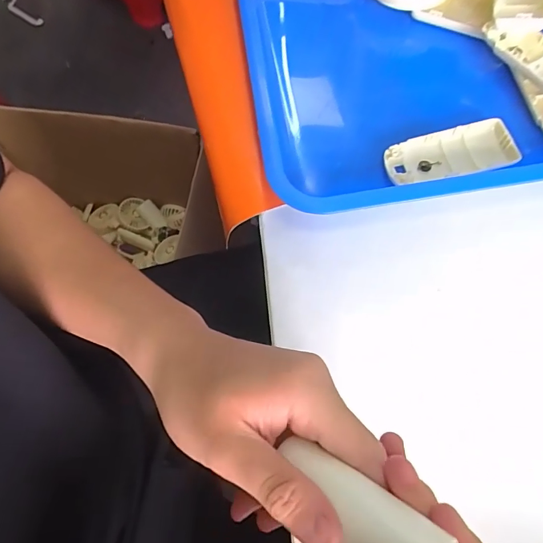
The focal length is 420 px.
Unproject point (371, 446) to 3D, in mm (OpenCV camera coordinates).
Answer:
(46, 81, 193)

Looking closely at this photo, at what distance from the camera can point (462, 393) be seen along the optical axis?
13.50 inches

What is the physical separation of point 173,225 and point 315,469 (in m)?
0.87

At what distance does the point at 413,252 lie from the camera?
1.119 ft

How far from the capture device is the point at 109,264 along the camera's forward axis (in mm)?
300

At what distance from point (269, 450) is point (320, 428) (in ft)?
0.08

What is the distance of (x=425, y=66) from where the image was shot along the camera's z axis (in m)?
0.46

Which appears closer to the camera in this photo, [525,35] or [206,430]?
[206,430]

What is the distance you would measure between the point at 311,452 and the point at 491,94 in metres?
0.40

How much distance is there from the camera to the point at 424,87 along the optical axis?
476mm

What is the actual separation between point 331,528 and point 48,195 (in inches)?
12.02

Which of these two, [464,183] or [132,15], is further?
[132,15]

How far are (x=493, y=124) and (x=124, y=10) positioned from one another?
1.53 metres

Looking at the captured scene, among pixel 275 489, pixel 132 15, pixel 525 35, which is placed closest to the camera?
pixel 275 489

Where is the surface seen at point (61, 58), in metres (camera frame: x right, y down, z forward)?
(-0.762, -0.775, 1.514)

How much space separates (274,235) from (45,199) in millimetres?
182

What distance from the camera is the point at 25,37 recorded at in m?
1.51

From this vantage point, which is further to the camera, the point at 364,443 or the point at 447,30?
the point at 447,30

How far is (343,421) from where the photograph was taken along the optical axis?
195mm

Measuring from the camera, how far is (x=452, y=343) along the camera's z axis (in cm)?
34.7

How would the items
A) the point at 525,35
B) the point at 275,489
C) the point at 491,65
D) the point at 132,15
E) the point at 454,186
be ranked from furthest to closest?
the point at 132,15, the point at 491,65, the point at 525,35, the point at 454,186, the point at 275,489

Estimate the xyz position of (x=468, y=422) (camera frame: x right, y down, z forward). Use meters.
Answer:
(0.160, 0.123, 0.338)

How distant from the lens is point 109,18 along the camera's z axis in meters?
1.50
